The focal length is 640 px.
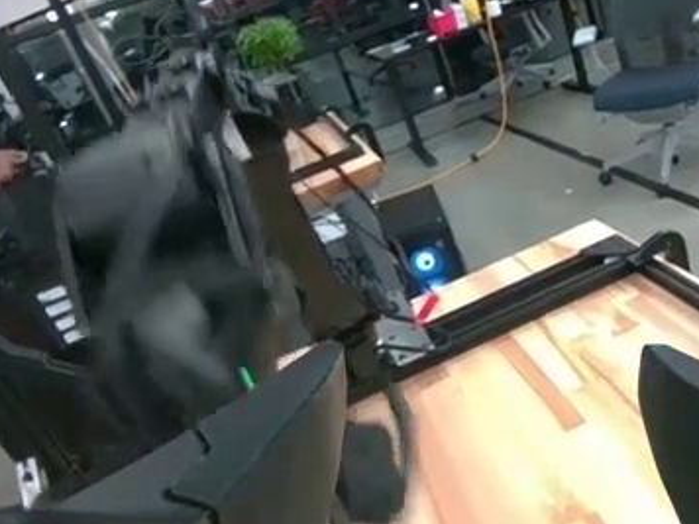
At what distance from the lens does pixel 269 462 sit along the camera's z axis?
74mm

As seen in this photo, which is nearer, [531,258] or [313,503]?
[313,503]

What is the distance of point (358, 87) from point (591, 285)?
452.2 cm

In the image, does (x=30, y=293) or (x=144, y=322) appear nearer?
(x=144, y=322)

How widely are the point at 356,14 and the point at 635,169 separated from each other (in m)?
2.58

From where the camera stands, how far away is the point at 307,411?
0.09 meters

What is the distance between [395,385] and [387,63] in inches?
175.33

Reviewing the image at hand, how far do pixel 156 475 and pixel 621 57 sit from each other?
3569 millimetres

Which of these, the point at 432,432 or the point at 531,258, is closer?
the point at 432,432

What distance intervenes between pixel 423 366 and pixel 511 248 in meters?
2.41

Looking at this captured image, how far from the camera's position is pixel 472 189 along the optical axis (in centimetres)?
404.4

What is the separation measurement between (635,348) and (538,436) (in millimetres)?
159

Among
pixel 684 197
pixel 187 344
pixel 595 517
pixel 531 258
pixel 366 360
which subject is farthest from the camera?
pixel 684 197

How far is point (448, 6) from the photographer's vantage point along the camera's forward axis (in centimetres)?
470.8

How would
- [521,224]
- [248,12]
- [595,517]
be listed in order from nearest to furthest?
[595,517] → [521,224] → [248,12]

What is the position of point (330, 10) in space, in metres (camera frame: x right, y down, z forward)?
(-0.124, -1.897, 4.909)

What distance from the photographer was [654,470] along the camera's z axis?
0.51 meters

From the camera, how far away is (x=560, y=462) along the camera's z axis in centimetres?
56.9

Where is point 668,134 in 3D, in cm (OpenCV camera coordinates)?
(167.8, -67.5, 315.9)

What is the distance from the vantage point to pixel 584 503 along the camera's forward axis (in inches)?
20.38

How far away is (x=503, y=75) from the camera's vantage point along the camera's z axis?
202.36 inches

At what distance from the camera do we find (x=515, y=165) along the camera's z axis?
4.12m

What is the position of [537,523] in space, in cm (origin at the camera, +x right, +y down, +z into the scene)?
(15.8, 22.1, 52.1)
